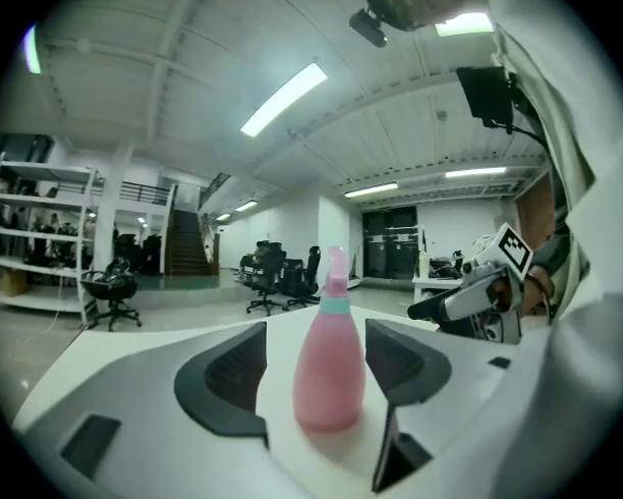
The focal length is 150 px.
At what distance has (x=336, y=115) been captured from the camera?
1703 mm

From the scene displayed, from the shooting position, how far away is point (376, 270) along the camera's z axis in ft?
16.900

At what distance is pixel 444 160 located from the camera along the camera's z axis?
220.8 cm

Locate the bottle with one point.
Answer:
(330, 370)

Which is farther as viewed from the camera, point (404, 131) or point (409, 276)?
point (409, 276)

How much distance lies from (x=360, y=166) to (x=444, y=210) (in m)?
3.158

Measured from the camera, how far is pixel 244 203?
462.2 centimetres

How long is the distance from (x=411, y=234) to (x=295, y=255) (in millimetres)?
3763

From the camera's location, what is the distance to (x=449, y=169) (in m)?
2.264

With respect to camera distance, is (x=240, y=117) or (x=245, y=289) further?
(x=245, y=289)

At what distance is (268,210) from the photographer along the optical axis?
449.9 centimetres

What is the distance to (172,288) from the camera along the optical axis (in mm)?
2111

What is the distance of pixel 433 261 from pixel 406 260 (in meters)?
3.565

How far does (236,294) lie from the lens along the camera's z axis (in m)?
2.792

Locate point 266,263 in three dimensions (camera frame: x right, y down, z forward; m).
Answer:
(-0.696, 0.212, 2.310)

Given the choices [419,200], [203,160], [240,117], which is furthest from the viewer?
[419,200]

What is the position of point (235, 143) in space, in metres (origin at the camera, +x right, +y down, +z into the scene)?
(-1.331, -1.858, 2.215)

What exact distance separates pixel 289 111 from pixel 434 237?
4901mm
